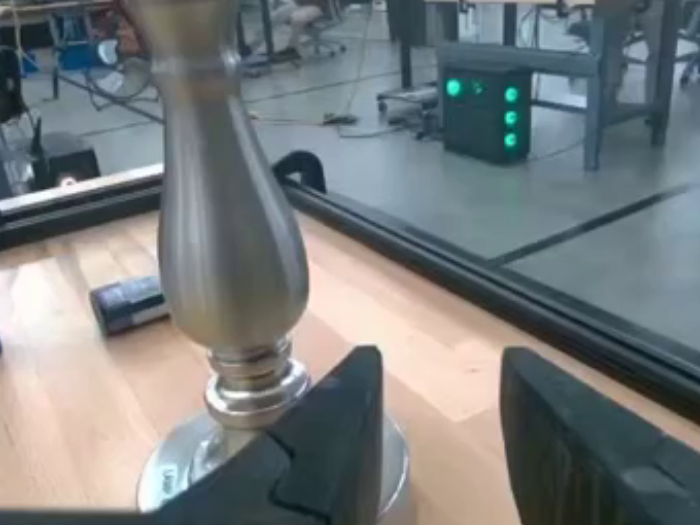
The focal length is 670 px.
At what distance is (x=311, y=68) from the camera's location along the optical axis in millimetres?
4036

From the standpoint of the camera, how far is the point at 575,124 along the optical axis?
3465mm

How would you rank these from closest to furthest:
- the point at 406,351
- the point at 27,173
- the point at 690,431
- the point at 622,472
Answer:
the point at 622,472 < the point at 690,431 < the point at 406,351 < the point at 27,173

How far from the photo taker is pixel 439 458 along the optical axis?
13.38 inches

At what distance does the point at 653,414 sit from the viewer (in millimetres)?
359

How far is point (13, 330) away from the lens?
0.51 metres

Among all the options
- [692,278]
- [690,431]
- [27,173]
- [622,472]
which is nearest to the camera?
[622,472]

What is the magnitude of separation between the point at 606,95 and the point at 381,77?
5.302 feet

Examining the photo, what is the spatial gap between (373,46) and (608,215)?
2.14 metres

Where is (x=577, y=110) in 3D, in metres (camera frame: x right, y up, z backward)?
(1.014, 0.676, -2.932)

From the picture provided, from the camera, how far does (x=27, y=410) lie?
403mm

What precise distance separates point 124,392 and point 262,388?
17.7 cm

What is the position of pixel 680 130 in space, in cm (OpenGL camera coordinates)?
(161.2, 64.2, -318.5)

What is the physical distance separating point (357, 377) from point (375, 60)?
4.10 metres

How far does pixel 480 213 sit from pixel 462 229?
0.557ft

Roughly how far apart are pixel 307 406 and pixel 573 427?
0.03 m

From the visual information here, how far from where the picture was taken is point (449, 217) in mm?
2424

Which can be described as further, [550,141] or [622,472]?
[550,141]

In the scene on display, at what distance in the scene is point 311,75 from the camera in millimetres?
4022

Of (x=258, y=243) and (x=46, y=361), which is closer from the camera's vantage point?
(x=258, y=243)

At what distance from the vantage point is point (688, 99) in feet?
12.24

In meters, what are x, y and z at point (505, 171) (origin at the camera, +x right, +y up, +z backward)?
(0.677, 0.392, -2.872)

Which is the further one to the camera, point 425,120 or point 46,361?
point 425,120
